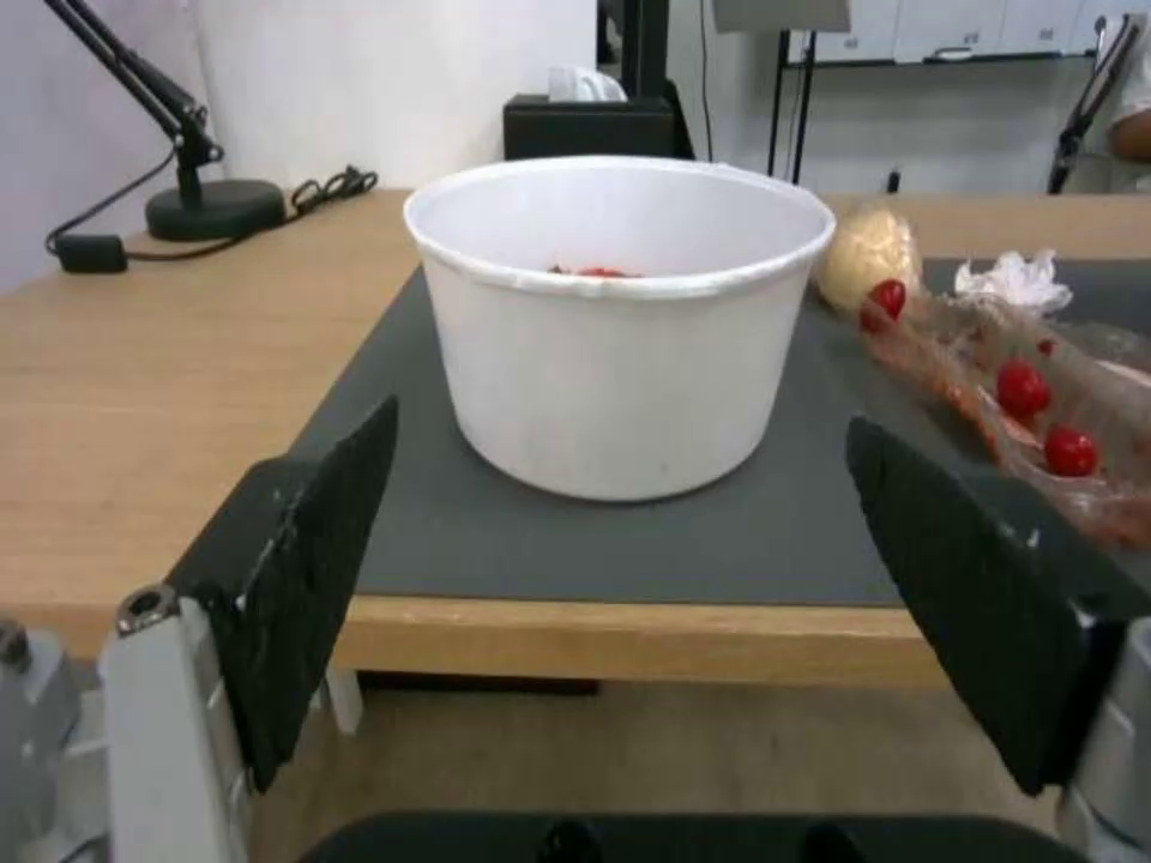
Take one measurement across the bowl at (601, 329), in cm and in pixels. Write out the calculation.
True size ≈ 17.2 cm
Edges: (437, 329), (793, 329)
Apparent size = 793 - 437 = 356 px
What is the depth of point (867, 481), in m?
0.118
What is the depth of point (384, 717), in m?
1.190
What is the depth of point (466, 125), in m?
0.789
